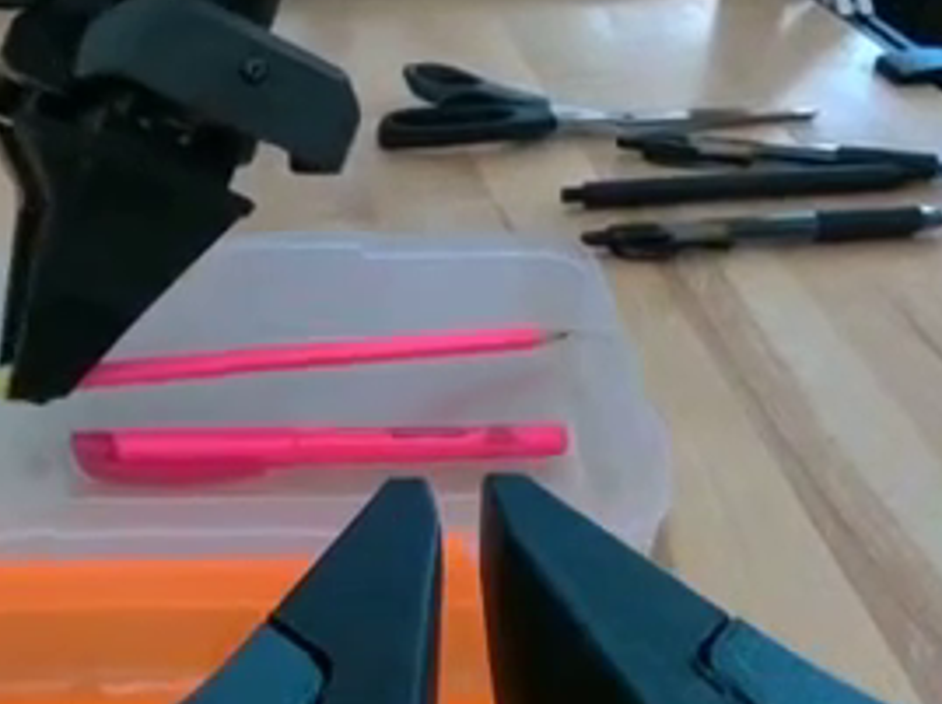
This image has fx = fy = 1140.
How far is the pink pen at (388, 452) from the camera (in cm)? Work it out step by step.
Actual span ~ 13.5 cm
Edge pixels: (75, 456), (565, 451)
Span in the image = sqrt((565 - 75)**2 + (456 - 451)**2) = 490 px
Distance from the camera = focal length * actual span / span in the image = 1140 * 13.5 / 490 = 31.4 cm
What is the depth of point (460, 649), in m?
0.248
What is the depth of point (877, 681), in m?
0.254
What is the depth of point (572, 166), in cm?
47.9
